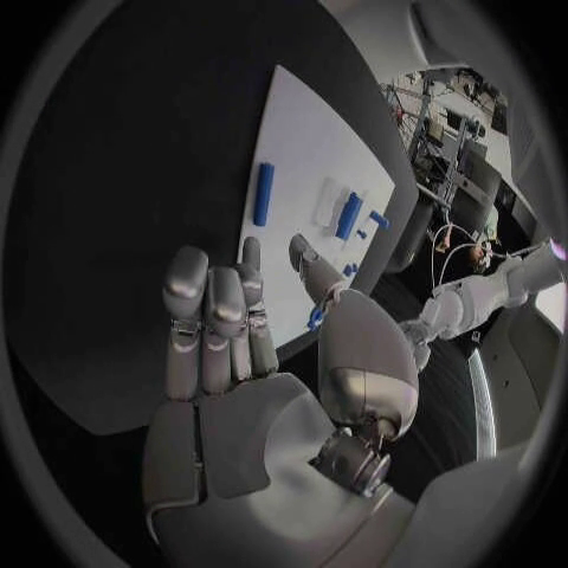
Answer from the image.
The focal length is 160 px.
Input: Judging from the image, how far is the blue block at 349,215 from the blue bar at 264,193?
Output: 143 millimeters
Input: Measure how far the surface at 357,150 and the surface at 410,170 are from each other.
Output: 327 millimeters
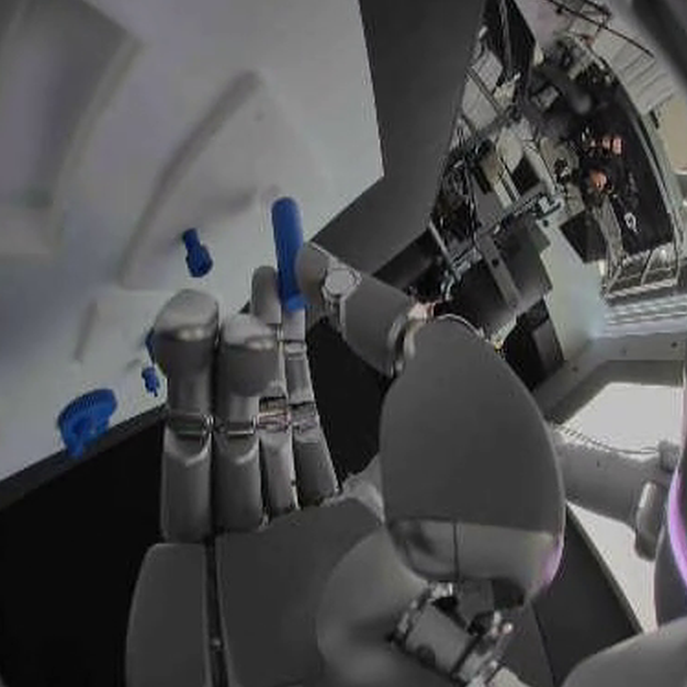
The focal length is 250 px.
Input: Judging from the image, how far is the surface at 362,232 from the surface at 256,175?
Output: 224 millimeters
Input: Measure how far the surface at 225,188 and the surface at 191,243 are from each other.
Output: 29 millimeters
